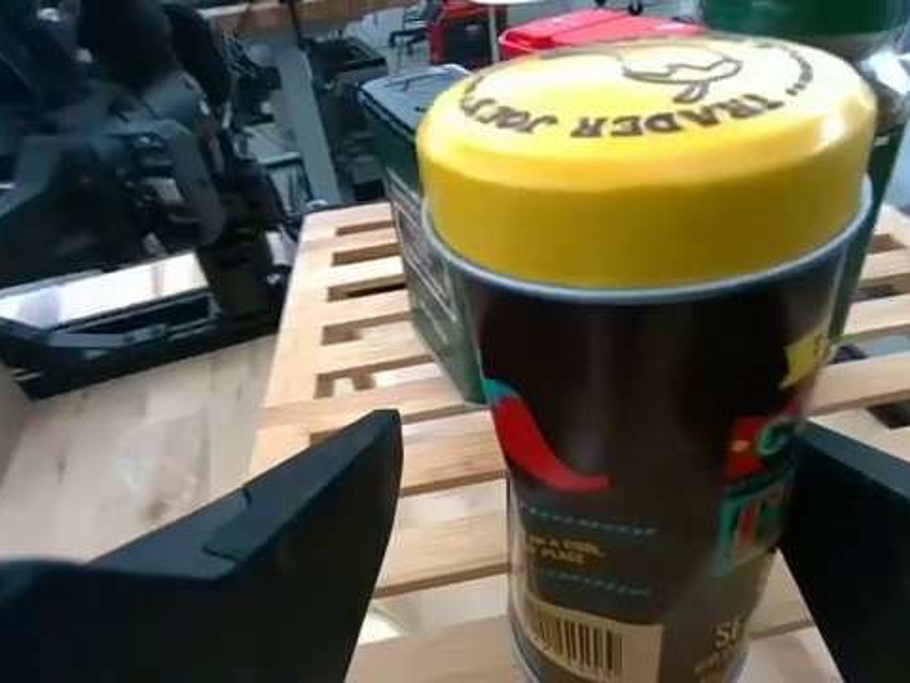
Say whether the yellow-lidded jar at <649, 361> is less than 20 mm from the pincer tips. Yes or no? No
